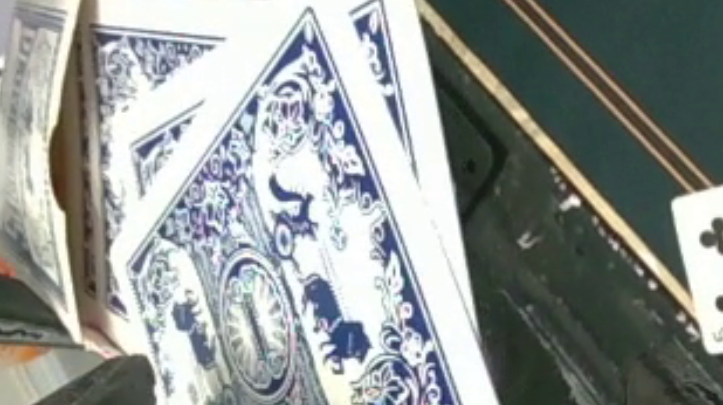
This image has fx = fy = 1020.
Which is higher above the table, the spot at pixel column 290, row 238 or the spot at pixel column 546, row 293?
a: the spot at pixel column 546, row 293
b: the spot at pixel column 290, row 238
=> b
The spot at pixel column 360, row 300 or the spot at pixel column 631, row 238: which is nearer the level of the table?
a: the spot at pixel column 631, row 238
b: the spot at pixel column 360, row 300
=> a
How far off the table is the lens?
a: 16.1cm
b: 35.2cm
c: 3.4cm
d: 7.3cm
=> b
